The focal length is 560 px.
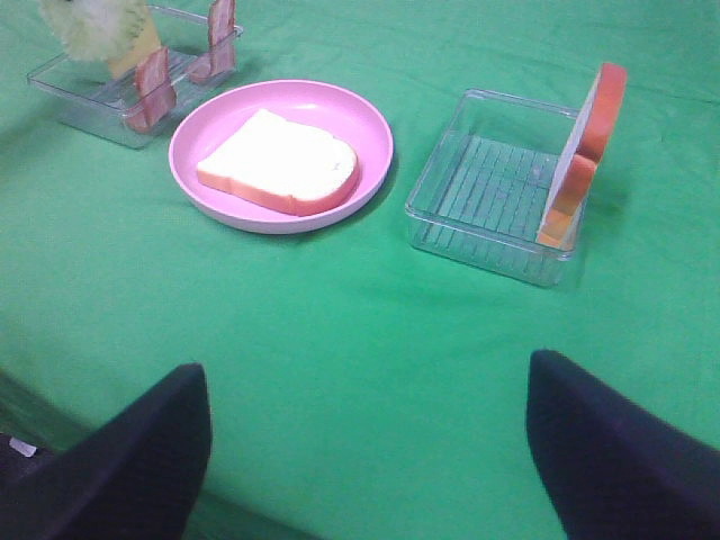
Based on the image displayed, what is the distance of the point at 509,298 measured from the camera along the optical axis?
44.1 cm

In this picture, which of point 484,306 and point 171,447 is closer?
point 171,447

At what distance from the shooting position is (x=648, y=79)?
649mm

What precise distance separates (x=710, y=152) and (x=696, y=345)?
9.62 inches

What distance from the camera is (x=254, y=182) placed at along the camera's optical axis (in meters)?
0.490

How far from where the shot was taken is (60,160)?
1.795 feet

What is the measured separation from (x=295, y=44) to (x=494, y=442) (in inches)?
20.83

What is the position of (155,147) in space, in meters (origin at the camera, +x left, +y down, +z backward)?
(0.202, -0.101, -0.561)

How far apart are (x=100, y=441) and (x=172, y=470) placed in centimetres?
1.7

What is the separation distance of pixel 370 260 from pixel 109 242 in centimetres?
22.1

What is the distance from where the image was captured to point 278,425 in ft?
1.226

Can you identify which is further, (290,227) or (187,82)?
(187,82)

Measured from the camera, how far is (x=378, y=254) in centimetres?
47.0

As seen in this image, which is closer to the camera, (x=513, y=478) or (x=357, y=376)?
(x=513, y=478)

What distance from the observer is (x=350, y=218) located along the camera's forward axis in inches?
19.57

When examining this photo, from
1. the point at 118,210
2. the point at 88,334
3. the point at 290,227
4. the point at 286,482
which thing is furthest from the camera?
the point at 118,210

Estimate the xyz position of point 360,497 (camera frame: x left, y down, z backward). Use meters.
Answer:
(-0.001, 0.151, -0.344)

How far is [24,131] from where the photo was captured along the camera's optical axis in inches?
22.69

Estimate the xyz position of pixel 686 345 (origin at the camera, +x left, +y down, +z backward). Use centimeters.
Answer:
(-23.8, 7.0, -41.4)

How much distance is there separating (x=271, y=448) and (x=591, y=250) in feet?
0.993

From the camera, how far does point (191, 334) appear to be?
0.419 m

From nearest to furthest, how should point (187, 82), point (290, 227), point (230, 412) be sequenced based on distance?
point (230, 412) < point (290, 227) < point (187, 82)

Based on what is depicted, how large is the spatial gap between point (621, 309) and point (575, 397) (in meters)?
0.376
